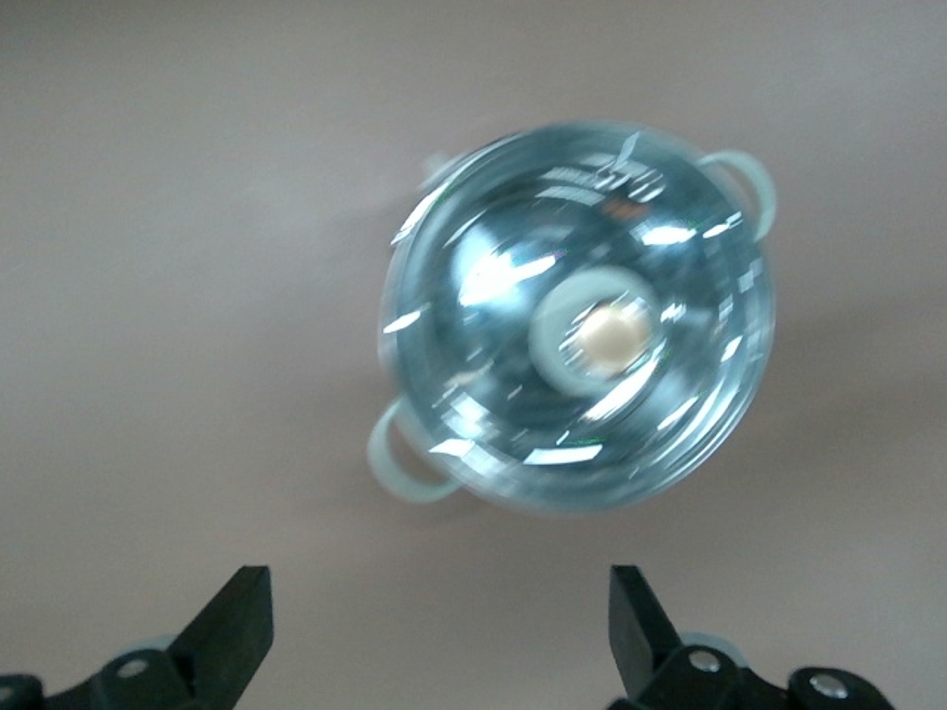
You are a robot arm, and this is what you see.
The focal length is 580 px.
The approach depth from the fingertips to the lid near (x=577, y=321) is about 217 millimeters.
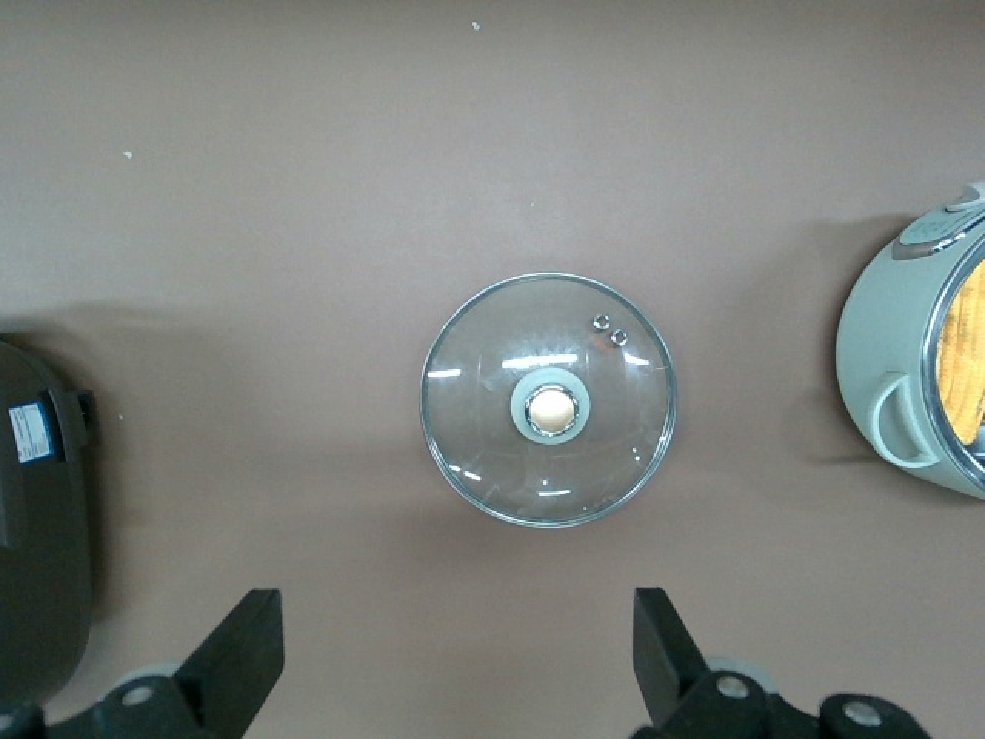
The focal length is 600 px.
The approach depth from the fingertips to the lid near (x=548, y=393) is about 341 millimeters.
